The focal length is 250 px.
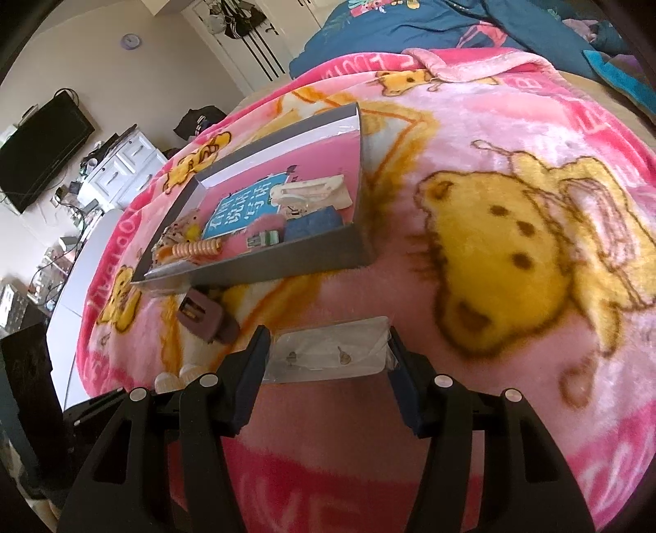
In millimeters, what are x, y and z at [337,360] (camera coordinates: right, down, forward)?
(5, 39, 104)

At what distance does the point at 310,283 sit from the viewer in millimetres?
180

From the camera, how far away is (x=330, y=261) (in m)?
0.171

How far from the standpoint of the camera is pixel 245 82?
8.362 ft

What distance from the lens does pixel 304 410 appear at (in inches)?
4.97

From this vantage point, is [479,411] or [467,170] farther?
[467,170]

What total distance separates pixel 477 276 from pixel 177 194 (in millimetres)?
582

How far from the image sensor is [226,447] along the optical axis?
0.130m

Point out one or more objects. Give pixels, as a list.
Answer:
- clear earring packet (332, 354)

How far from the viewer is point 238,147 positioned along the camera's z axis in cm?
47.2

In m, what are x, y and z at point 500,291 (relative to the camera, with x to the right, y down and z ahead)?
(0.096, 0.012, 0.114)

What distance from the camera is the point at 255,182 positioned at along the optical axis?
12.40 inches

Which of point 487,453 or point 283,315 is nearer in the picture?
point 487,453

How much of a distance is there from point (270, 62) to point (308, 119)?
318.9 centimetres

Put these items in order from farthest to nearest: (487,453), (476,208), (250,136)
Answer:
(250,136), (476,208), (487,453)

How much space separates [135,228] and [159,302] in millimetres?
383

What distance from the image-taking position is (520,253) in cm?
11.7

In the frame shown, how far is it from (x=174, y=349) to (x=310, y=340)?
17.3 centimetres
